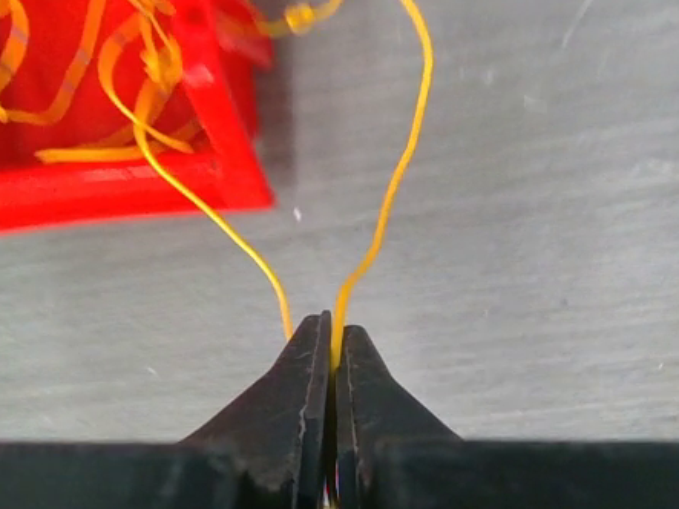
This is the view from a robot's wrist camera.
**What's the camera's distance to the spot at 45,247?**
Maybe 10.9 inches.

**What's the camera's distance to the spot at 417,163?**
Maybe 9.7 inches.

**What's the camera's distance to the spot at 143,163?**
Maybe 8.5 inches.

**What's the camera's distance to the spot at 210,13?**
Maybe 6.8 inches.

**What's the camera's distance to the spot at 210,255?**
Maybe 10.4 inches.

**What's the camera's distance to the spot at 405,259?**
Maybe 10.0 inches.

